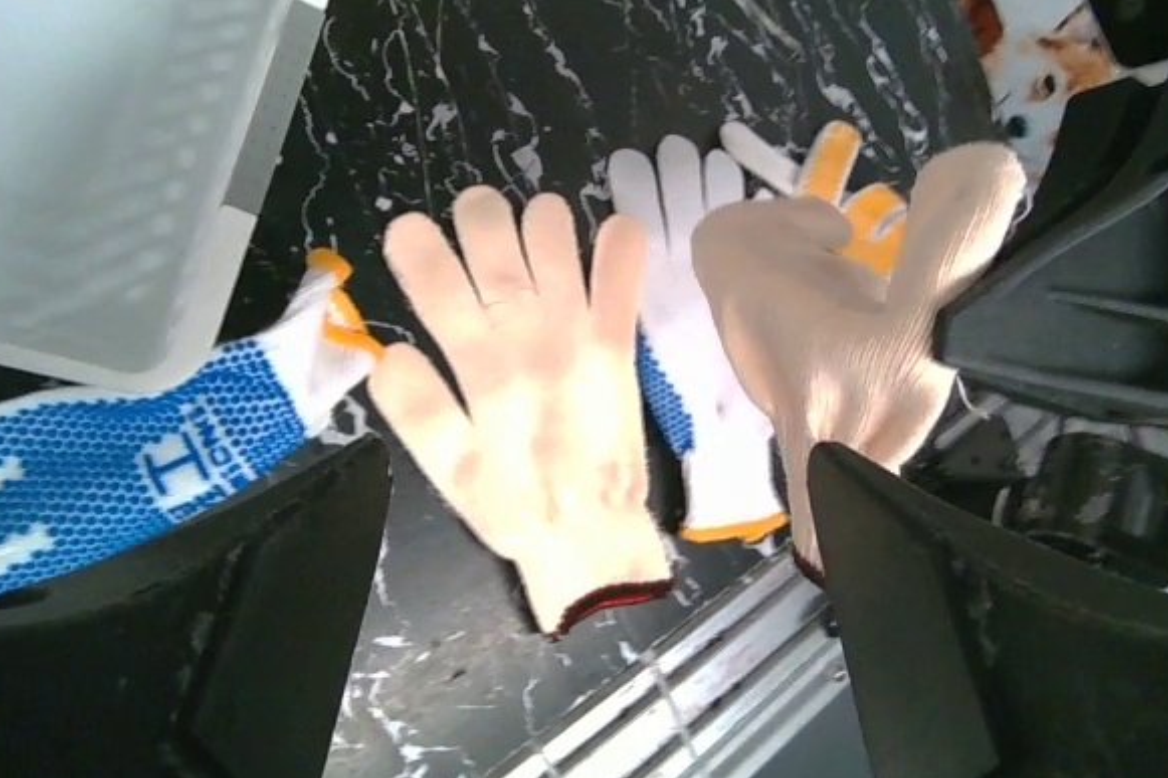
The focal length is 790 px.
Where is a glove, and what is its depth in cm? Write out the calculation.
Position in the image: (539, 463)
Edge pixels: (498, 196), (529, 605)
Apparent size = sqrt((529 - 498)^2 + (605 - 196)^2) = 410 px
Actual size: about 19.5 cm
Depth = focal length * actual size / apparent size = 790 * 19.5 / 410 = 37.6 cm
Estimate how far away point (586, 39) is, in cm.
42.9
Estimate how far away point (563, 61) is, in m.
0.421
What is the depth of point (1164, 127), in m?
0.203
